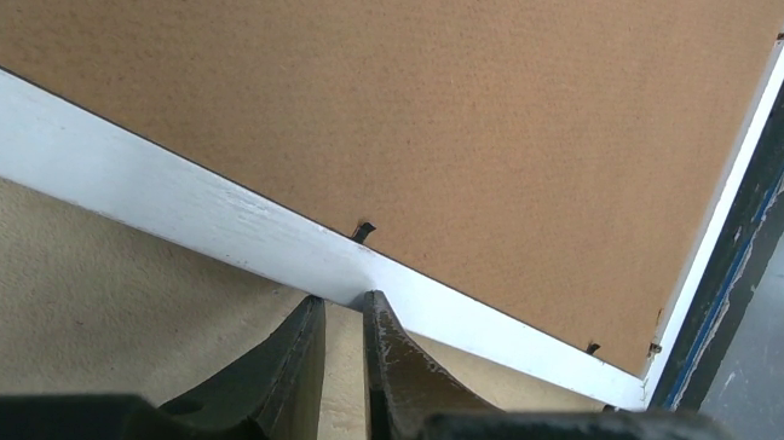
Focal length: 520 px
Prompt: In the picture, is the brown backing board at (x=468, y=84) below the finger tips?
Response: No.

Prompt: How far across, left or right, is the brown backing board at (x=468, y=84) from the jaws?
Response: About 3.9 centimetres right.

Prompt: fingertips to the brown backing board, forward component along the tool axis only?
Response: The brown backing board: 6.1 centimetres.

